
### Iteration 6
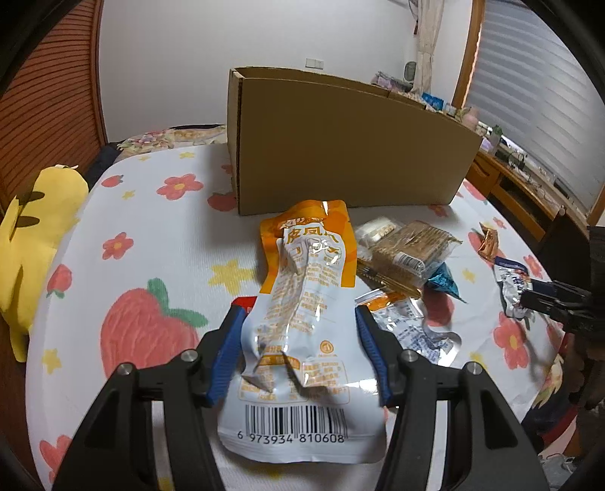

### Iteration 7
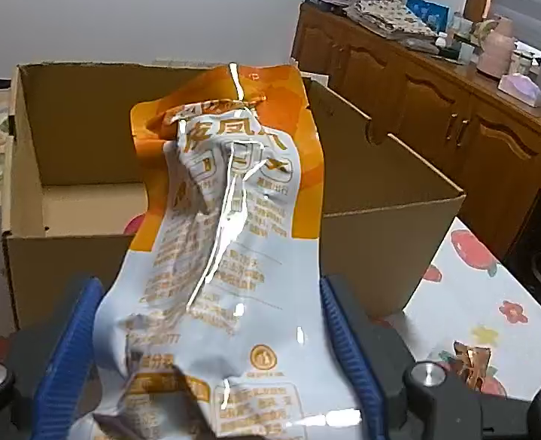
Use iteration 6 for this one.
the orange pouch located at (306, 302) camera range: 99 millimetres
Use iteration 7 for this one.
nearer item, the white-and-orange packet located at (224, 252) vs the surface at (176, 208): The white-and-orange packet located at (224, 252)

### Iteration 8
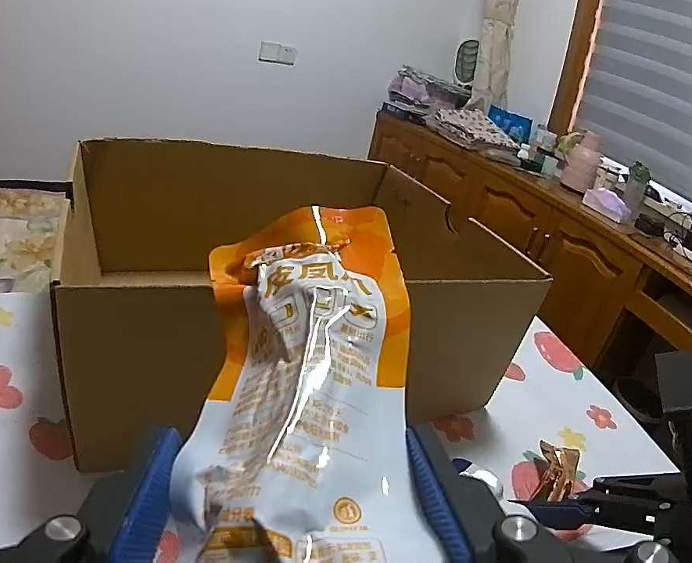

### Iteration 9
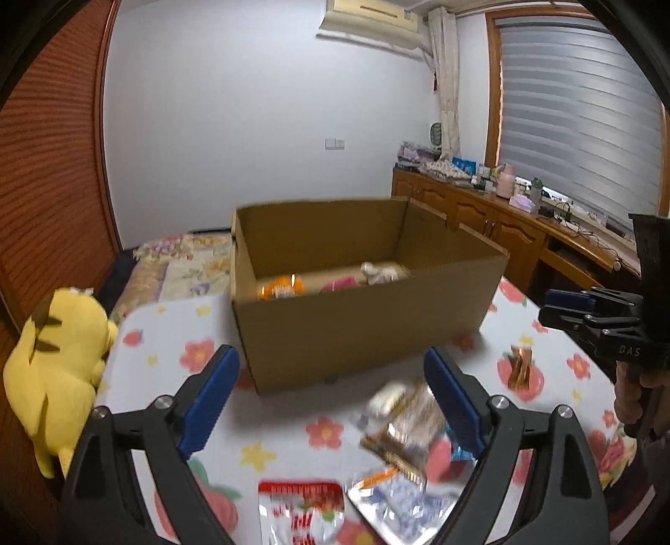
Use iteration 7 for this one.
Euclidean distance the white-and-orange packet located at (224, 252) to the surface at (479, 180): 1586 millimetres
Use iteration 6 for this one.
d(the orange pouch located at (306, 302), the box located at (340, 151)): 140 millimetres
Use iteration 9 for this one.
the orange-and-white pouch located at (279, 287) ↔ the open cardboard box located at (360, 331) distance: 184 millimetres
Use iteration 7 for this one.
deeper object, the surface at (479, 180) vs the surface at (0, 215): The surface at (479, 180)
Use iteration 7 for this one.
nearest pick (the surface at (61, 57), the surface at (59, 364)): The surface at (59, 364)
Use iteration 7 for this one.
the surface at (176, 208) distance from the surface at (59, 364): 58 millimetres
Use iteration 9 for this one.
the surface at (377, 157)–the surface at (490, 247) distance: 2131 millimetres
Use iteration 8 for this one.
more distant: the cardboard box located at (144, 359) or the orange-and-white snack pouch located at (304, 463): The cardboard box
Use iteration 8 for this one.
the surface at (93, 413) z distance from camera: 203 millimetres
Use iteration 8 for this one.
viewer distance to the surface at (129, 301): 180 millimetres
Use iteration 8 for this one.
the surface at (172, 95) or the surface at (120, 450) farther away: The surface at (172, 95)
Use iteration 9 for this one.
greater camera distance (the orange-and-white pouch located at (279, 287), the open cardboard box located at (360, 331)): The orange-and-white pouch
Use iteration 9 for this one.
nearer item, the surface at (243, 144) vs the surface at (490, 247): The surface at (490, 247)
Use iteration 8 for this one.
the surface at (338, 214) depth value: 165 millimetres
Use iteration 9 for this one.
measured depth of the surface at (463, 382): 81 millimetres
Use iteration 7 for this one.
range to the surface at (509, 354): 373 millimetres
